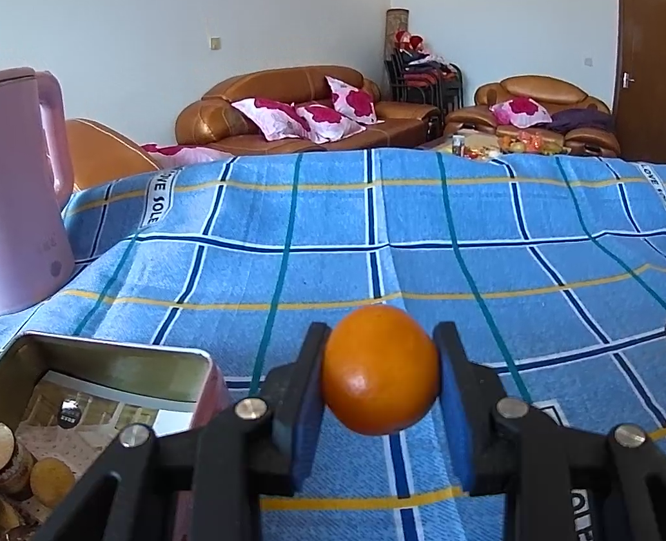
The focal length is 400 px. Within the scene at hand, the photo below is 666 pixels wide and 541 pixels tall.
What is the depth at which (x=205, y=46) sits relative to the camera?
2.269 meters

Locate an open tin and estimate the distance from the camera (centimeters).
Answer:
(91, 374), 20.6 centimeters

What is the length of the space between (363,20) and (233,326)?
4.134 metres

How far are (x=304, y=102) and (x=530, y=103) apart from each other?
1942 millimetres

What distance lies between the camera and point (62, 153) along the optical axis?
370 mm

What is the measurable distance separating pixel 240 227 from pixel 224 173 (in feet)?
0.263

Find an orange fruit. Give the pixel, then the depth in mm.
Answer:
(381,371), 95 mm

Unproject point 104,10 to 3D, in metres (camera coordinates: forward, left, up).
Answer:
(1.608, 1.374, 1.412)

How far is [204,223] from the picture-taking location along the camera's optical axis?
0.358 meters

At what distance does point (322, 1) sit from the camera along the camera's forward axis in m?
2.952

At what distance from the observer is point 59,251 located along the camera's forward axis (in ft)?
1.078

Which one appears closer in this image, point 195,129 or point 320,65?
point 195,129

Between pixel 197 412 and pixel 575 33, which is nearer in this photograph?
pixel 197 412

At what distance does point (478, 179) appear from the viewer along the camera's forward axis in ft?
1.270

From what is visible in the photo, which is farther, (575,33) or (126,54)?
(575,33)

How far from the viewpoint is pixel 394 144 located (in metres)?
2.677

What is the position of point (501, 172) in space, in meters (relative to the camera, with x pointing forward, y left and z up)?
(0.388, -0.181, 0.104)

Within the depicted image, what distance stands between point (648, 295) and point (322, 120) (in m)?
2.414

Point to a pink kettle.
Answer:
[4, 193]

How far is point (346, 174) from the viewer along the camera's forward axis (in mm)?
402
